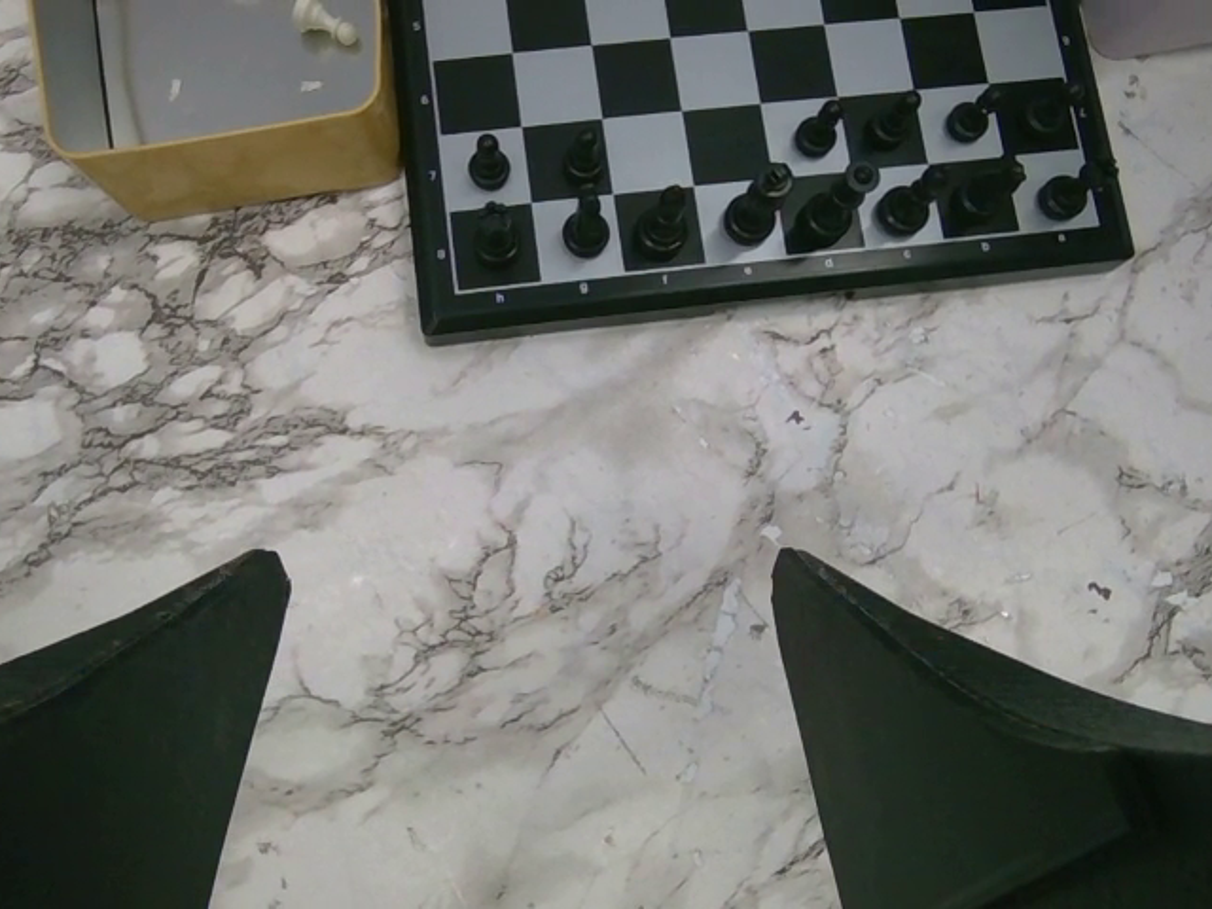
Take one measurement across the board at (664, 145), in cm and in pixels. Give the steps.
Physical size ≈ 28.0 cm
Edge pixels: (406, 172), (1098, 101)
Size in pixels = √((1098 − 406)² + (172 − 101)²) = 696 px
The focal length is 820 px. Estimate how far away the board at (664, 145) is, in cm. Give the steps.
Distance = focal length × physical size ÷ size in pixels = 820 × 28.0 ÷ 696 = 33.0 cm
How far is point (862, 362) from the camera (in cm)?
32.8
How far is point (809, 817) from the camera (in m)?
0.30
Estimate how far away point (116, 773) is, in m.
0.09
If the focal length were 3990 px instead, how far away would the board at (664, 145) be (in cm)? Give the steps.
Distance = focal length × physical size ÷ size in pixels = 3990 × 28.0 ÷ 696 = 160.5 cm
